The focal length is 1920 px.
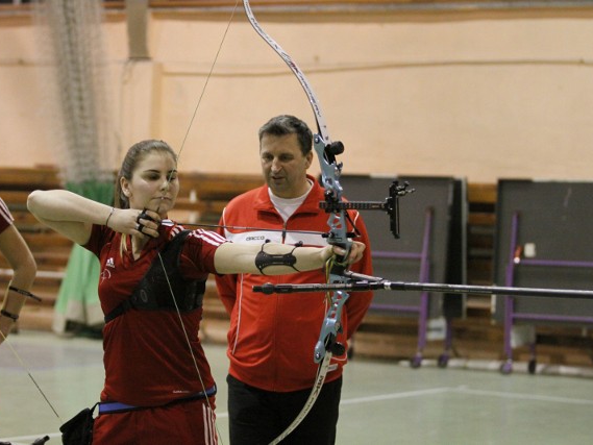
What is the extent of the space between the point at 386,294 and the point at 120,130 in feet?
13.5

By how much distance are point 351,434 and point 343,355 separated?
415 cm

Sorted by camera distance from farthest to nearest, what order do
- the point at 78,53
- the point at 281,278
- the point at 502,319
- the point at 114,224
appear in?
the point at 78,53 > the point at 502,319 > the point at 281,278 > the point at 114,224

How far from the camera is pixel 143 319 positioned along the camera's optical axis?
4.57m

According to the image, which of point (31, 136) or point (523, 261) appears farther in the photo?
point (31, 136)

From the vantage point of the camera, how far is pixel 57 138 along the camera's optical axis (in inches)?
718

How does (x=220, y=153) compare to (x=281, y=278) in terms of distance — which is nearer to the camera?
(x=281, y=278)

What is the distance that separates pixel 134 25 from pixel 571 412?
27.7ft

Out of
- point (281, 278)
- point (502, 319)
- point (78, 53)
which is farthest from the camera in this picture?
point (78, 53)

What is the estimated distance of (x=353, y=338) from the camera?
1662cm

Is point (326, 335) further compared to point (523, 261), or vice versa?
point (523, 261)

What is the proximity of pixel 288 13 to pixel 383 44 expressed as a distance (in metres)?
1.07

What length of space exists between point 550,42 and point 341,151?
1150cm

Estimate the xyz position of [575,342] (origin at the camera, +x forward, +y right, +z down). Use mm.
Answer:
(15649, 2276, 977)

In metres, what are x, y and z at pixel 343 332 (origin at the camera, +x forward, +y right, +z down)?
(5.91, 0.14, 0.34)

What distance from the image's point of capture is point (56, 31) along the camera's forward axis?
58.4 feet

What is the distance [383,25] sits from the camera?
56.8 ft

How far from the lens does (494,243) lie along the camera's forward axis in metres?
15.3

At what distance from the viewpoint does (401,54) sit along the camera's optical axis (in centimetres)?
1711

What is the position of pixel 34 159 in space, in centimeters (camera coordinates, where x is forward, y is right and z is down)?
(1962, -267, -64)

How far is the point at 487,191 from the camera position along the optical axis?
16.1 meters

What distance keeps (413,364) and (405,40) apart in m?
3.31

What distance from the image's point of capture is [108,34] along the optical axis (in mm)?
19101
